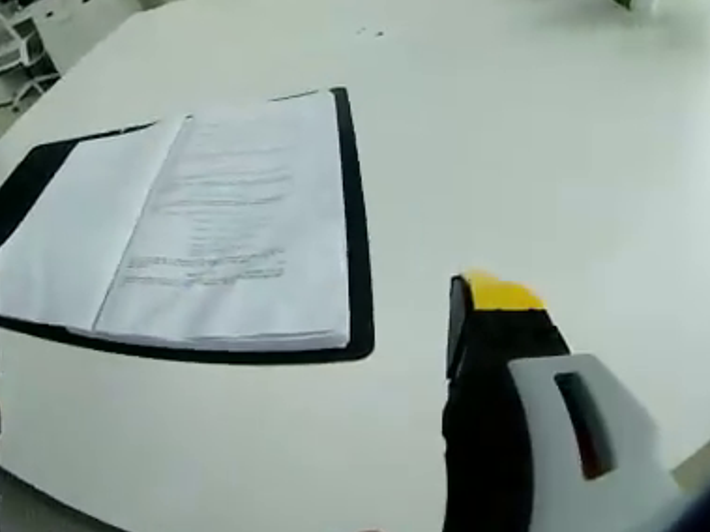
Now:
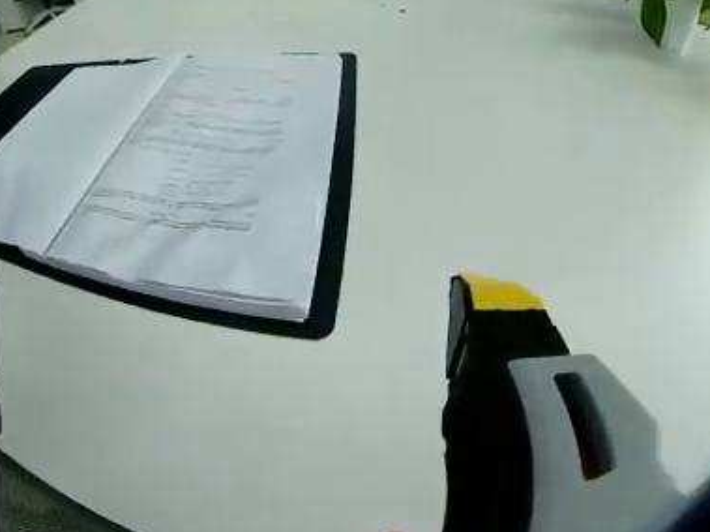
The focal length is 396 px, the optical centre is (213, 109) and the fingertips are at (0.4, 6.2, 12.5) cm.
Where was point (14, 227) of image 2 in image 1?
[55, 308]
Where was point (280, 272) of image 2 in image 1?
[317, 307]
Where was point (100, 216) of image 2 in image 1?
[138, 286]
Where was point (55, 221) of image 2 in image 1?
[95, 297]
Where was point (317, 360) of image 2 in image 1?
[363, 377]
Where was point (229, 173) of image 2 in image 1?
[251, 225]
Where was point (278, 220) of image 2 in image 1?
[306, 260]
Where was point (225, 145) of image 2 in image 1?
[241, 198]
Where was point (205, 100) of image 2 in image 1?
[213, 158]
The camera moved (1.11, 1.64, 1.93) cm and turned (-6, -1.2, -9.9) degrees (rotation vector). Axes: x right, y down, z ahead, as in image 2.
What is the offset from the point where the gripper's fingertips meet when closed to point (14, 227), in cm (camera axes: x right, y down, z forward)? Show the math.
Same point in image 1: (55, 308)
Lens distortion: too large to triangulate
Depth by eye: about 28.6 cm
Right of the camera: about -16.5 cm
Down from the camera: about 9.7 cm
From the fingertips = (right, down, depth) - fingertips = (-16.5, 9.7, 28.6) - (0.4, 6.2, 12.5) = (-16.9, 3.5, 16.1) cm
Would the fingertips close on that exact spot? no
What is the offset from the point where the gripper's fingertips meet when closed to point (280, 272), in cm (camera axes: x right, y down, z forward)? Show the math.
Same point in image 1: (317, 307)
Lens distortion: too large to triangulate
Depth by eye: about 20.7 cm
Right of the camera: about 3.7 cm
Down from the camera: about 9.2 cm
From the fingertips = (right, down, depth) - fingertips = (3.7, 9.2, 20.7) - (0.4, 6.2, 12.5) = (3.3, 3.0, 8.2) cm
Would the fingertips close on that exact spot? no
